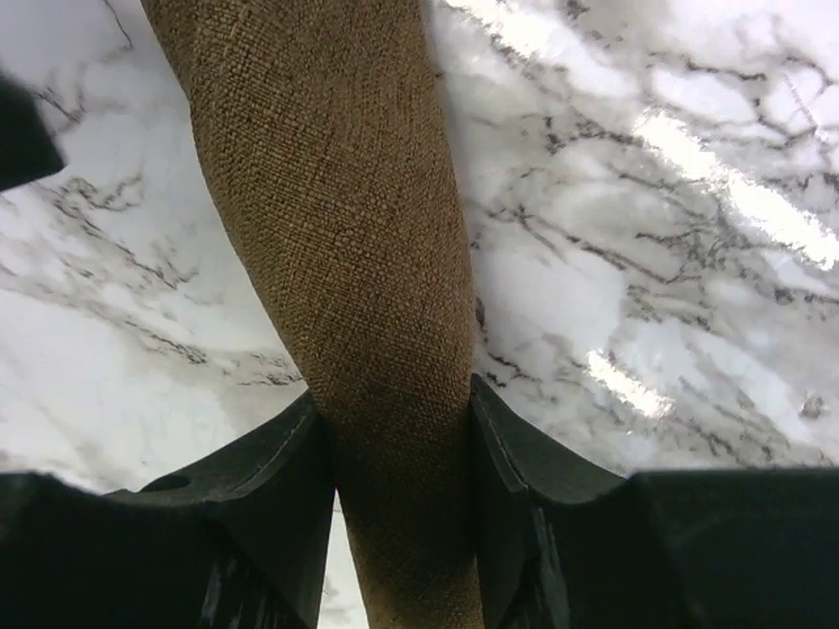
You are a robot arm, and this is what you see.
Q: Depth estimate for the cloth at pixel (319, 130), please.
Options: 18.3 centimetres | 5.6 centimetres | 10.1 centimetres
A: 10.1 centimetres
Q: teleop check: sideways distance from claw to the cloth at pixel (319, 130) (cm)?
A: Left: 1.4 centimetres.
